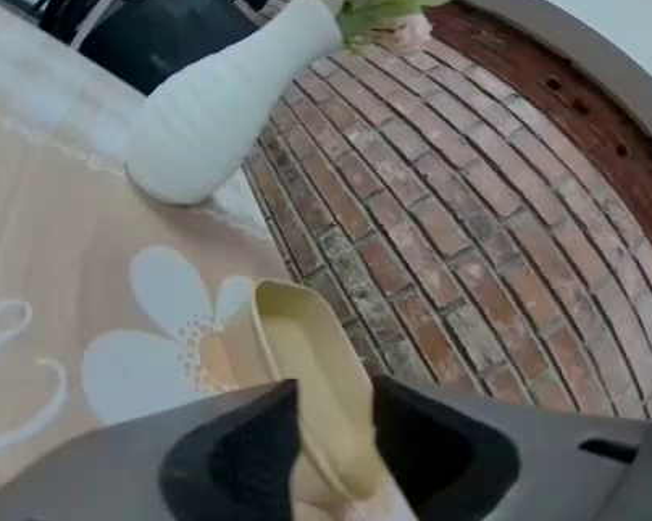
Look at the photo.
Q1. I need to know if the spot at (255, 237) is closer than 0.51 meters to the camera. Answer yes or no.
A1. yes

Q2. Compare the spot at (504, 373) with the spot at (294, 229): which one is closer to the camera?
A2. spot at (504, 373)

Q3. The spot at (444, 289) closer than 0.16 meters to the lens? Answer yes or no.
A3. no

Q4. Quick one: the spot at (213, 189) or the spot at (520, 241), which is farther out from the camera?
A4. spot at (520, 241)

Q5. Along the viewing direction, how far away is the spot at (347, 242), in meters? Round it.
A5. 0.46

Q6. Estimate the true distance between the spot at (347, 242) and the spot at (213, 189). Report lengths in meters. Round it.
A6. 0.29

